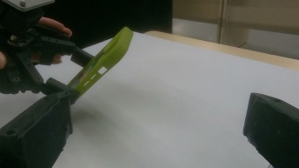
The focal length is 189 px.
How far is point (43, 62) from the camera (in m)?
0.287
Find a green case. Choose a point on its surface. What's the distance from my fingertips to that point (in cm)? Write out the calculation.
Where the fingertips would meet: pixel (154, 100), depth ~ 11.2 cm
Green case: pixel (101, 61), depth ~ 20.6 cm
Ahead = object depth - fingertip depth = 20.6 - 11.2 = 9.4 cm
Right of the fingertips ~ -5.1 cm
Down from the fingertips ~ -3.5 cm
Total distance = sqrt(ahead**2 + right**2 + down**2) = sqrt(9.4**2 + (-5.1)**2 + (-3.5)**2) = 11.3 cm
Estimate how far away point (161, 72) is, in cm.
40.3
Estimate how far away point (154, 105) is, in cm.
31.0
